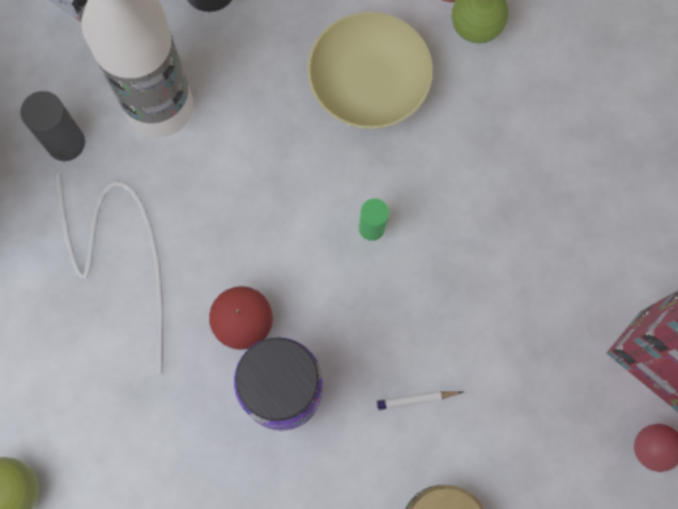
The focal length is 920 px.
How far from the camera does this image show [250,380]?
2.781ft

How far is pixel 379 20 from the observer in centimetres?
102.6

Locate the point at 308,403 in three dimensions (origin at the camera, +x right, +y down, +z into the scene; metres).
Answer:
(-0.028, 0.138, 0.844)

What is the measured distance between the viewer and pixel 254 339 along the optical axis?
918 mm

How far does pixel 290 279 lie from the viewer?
980mm

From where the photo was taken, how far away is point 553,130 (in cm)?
102.7

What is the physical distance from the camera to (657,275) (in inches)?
38.88

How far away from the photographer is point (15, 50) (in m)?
1.041

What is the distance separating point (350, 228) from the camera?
0.995 metres

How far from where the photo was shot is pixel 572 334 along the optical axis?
97.0 cm
